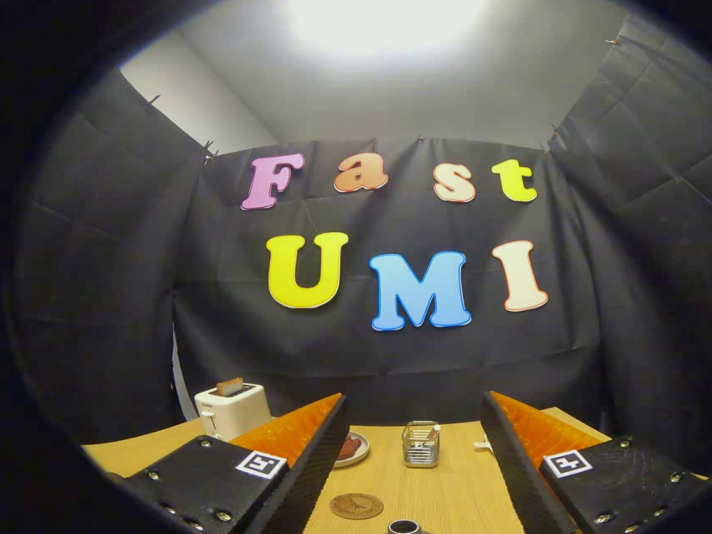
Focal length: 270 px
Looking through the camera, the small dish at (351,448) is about 48.1 centimeters away.
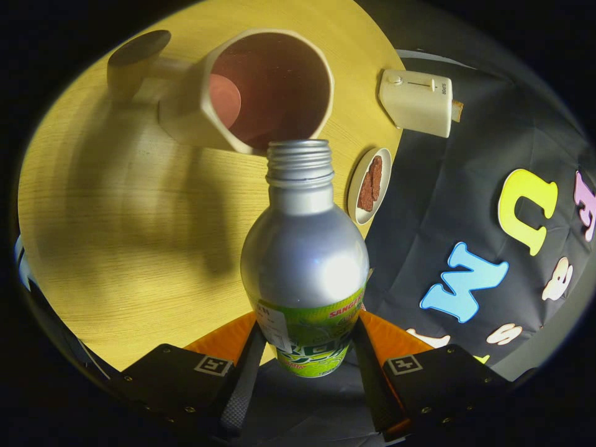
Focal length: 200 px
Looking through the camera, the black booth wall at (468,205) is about 51.0 centimeters away.
